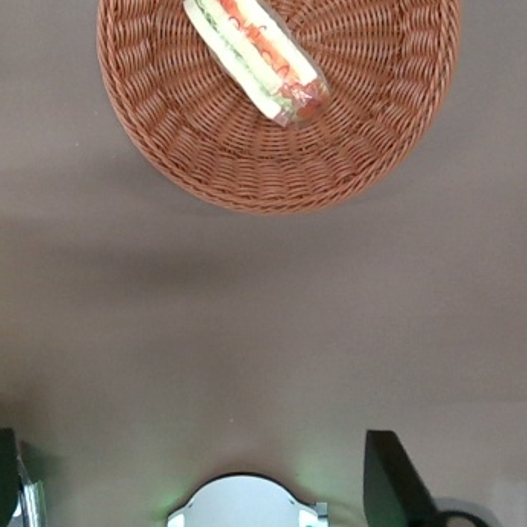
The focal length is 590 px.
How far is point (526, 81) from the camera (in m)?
0.544
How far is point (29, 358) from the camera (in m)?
0.669
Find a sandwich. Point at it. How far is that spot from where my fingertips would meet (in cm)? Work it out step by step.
Where the fingertips would meet: pixel (195, 439), depth ≈ 16.3 cm
Sandwich: pixel (254, 42), depth ≈ 44.5 cm
Forward = object depth - fingertip depth = 44.5 - 16.3 = 28.2 cm
Right of the fingertips ≈ 2.3 cm
Down from the fingertips ≈ -20.8 cm
Total distance = √(forward² + right² + down²) = √(28.2² + 2.3² + (-20.8)²) = 35.1 cm
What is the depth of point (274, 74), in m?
0.431
